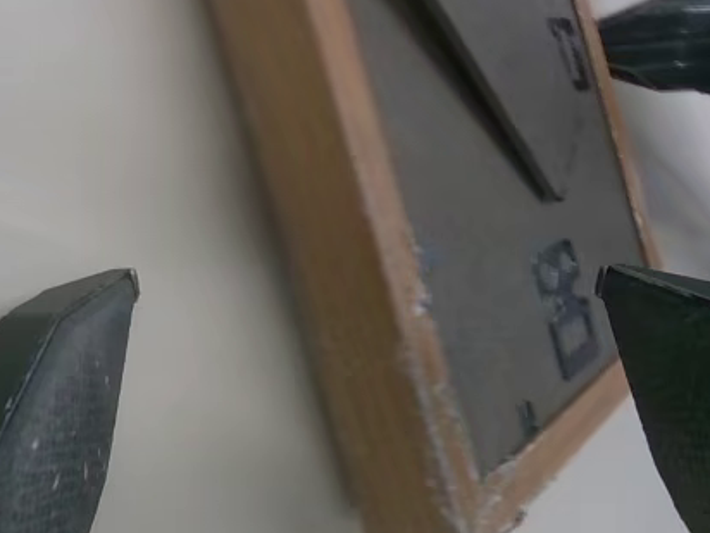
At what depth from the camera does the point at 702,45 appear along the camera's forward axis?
0.201m

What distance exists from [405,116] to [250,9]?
0.032 meters

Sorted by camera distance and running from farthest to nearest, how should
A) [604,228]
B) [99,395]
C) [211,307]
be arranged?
[604,228] → [211,307] → [99,395]

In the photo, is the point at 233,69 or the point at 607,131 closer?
the point at 233,69

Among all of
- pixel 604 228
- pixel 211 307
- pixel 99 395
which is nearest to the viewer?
pixel 99 395

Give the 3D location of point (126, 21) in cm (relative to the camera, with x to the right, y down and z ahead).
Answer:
(-3.6, -3.9, 10.3)

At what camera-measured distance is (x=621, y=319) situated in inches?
3.85

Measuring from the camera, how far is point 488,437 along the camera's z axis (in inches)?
4.77

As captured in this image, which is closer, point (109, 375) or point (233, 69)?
point (109, 375)

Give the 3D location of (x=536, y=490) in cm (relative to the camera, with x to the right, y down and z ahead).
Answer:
(3.3, 4.1, 12.9)

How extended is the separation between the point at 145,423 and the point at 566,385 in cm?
9.1

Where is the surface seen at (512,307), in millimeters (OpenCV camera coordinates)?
(30, 8, 137)

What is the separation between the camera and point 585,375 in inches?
6.18

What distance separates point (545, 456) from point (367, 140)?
0.235 ft

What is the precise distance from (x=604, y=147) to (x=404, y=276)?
103 millimetres

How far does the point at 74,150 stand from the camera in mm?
95

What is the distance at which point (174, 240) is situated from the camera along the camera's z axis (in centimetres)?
10.6

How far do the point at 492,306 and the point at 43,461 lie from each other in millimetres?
87

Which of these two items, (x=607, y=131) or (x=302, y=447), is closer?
(x=302, y=447)

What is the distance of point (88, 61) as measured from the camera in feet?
0.322

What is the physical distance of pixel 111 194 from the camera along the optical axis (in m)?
0.099

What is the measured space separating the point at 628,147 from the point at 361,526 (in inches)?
5.10

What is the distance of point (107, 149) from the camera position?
9.9 cm
